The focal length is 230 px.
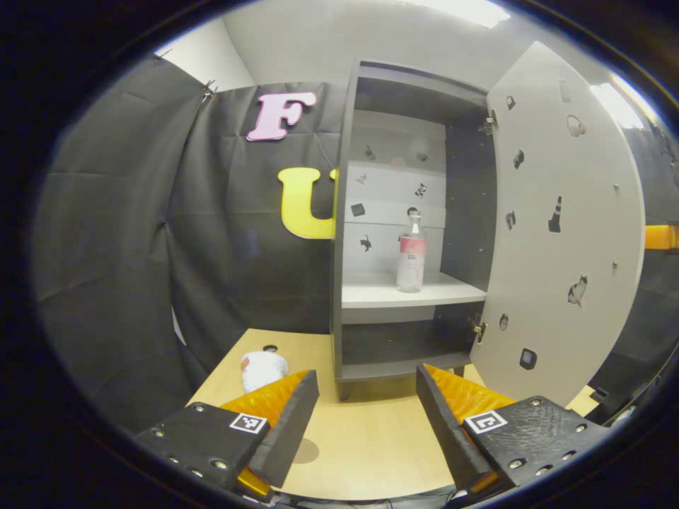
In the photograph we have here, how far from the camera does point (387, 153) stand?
66.2 cm

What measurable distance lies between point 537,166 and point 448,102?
350 mm

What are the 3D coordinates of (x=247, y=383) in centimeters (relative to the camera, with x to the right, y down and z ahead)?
(-24.0, 35.7, 44.2)

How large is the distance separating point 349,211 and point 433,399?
638mm

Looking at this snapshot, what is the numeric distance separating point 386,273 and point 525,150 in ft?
1.808

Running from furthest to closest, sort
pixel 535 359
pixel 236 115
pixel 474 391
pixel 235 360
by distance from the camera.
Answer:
pixel 236 115 → pixel 235 360 → pixel 535 359 → pixel 474 391

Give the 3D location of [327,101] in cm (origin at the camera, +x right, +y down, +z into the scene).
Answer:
(-8.6, -80.3, 81.9)

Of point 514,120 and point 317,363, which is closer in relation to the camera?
point 514,120

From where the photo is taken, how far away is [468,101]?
395mm

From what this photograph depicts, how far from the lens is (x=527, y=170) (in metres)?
0.303

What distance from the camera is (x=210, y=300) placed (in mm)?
852

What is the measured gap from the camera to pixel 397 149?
26.04 inches

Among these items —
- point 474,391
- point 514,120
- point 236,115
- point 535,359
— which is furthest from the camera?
point 236,115

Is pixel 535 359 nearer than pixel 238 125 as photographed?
Yes

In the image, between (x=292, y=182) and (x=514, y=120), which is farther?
(x=292, y=182)

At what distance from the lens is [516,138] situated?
31.2 cm

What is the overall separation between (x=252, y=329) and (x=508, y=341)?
37.35 inches

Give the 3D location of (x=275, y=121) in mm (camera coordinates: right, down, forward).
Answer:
(-306, -668, 813)

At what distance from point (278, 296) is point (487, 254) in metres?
0.771

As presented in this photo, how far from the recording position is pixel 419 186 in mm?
681

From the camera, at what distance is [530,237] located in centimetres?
31.9

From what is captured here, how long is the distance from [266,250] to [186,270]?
0.397 meters

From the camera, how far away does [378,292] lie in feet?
1.634
